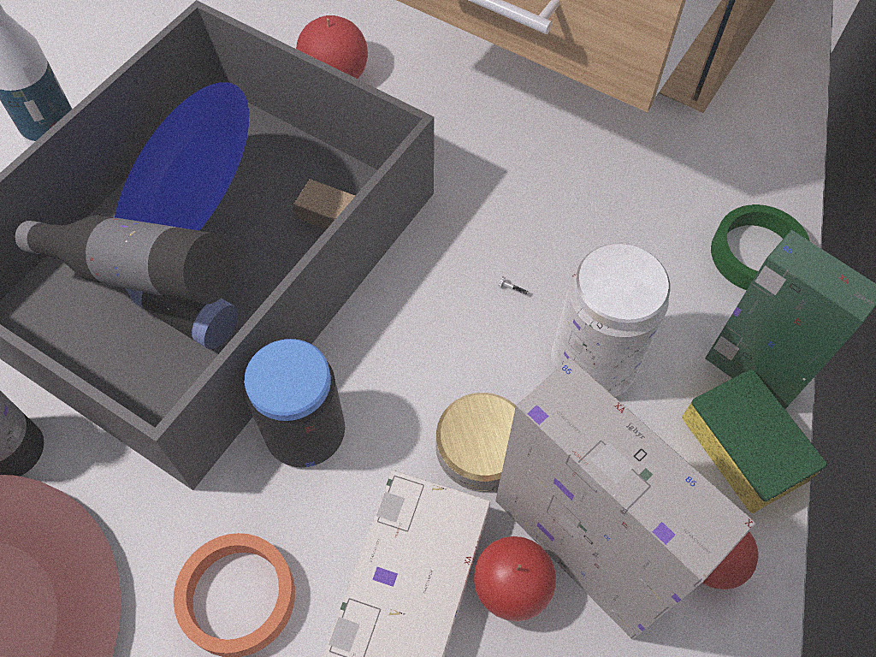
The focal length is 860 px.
distance from the can at pixel (475, 440) to the bottle at pixel (138, 256) - 327 mm
viewer distance to the can at pixel (475, 440) - 764 mm
the bottle at pixel (138, 256) distance to camera - 714 mm
pixel (99, 240) depth (from camera) - 737 mm
depth excess of pixel (648, 411) over the box at pixel (612, 500) - 257 mm
